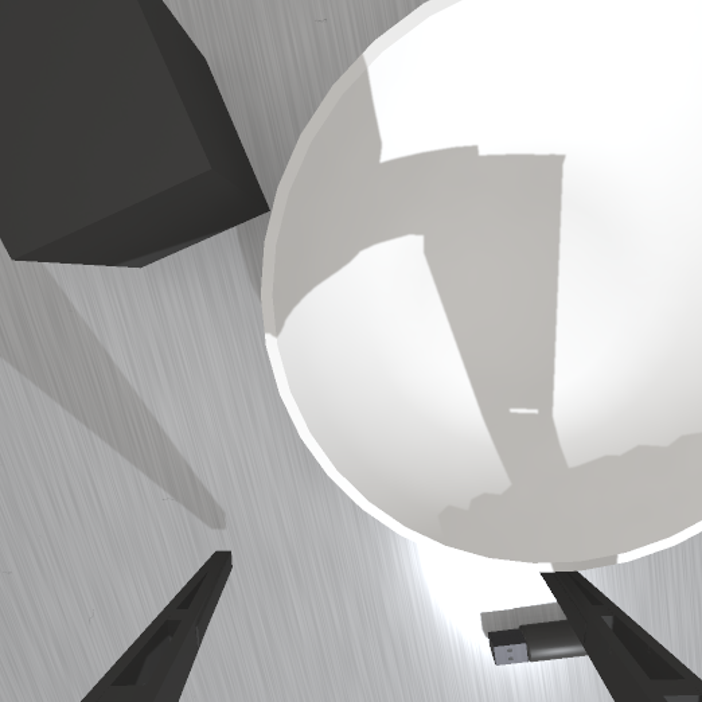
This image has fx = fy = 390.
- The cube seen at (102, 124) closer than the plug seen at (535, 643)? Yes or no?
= Yes.
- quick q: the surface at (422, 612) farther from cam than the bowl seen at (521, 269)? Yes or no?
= Yes.
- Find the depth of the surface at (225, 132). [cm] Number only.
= 10.6
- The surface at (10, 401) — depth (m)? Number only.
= 0.143
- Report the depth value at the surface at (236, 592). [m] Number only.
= 0.152
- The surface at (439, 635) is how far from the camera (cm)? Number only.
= 15.1
